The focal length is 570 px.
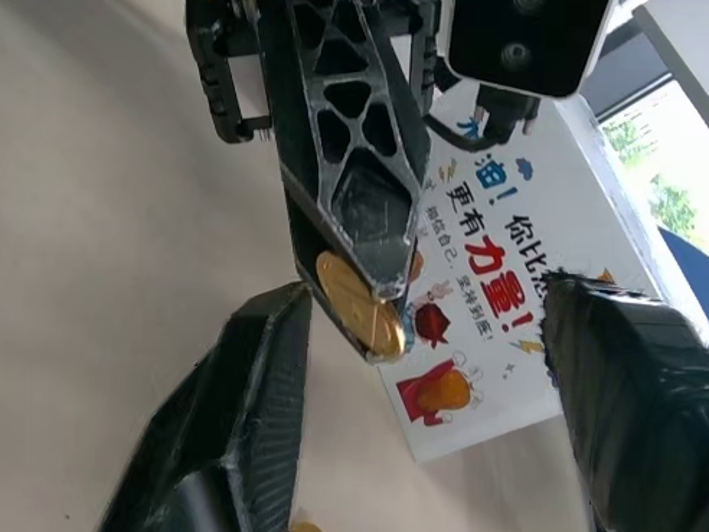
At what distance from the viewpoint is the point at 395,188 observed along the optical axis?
4.02 inches

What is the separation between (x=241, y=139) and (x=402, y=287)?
82 mm

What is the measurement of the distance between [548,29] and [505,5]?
14 millimetres

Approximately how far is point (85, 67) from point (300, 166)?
19.2cm

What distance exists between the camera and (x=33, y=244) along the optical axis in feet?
0.642

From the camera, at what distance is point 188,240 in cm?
24.8

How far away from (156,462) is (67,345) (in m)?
0.143

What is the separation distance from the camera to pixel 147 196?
0.242 m

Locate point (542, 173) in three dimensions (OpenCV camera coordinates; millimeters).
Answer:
(85, -41, 256)

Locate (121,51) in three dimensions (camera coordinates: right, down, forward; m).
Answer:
(-0.110, -0.101, 0.272)

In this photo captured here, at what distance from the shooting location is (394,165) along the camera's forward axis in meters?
0.102

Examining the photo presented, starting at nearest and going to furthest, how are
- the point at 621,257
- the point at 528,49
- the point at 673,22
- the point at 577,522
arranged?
the point at 528,49 < the point at 621,257 < the point at 577,522 < the point at 673,22

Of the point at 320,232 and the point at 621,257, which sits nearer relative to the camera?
the point at 320,232

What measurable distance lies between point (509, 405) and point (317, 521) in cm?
9.9

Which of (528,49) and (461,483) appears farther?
(461,483)

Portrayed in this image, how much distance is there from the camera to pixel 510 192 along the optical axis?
264 mm

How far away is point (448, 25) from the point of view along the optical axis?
6.48 inches

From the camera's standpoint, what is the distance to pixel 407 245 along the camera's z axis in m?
0.098

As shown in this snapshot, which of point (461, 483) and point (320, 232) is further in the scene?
point (461, 483)

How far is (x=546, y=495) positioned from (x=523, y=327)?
6.82 inches

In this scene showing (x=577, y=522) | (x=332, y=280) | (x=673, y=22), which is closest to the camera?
(x=332, y=280)

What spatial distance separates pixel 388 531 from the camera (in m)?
0.257

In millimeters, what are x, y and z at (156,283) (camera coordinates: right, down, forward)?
(-77, 7, 226)
